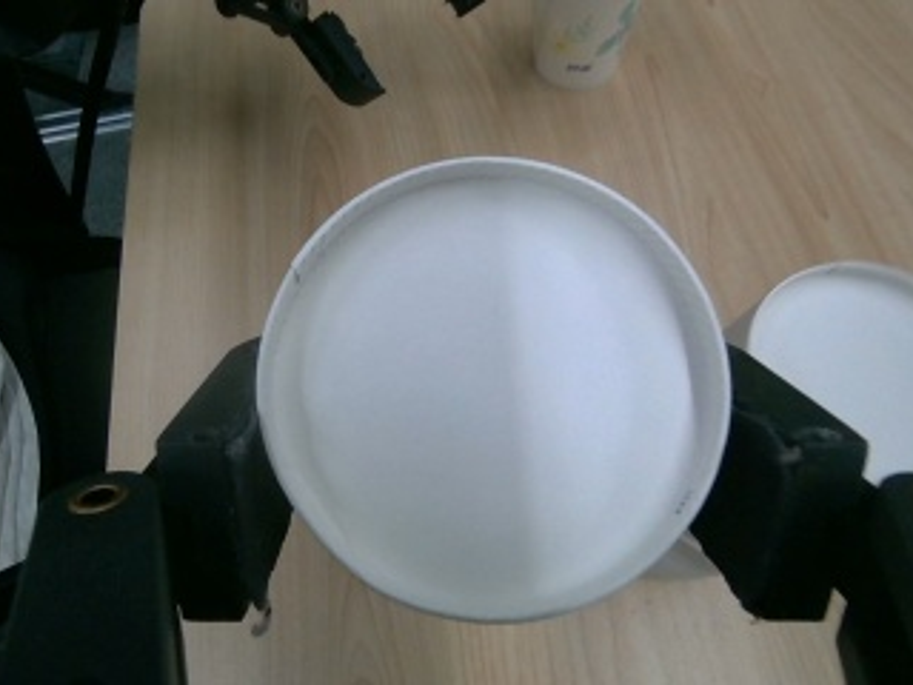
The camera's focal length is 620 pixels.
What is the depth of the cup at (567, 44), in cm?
36.2
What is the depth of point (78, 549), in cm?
6.1
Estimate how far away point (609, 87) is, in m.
0.40
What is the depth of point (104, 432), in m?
0.37
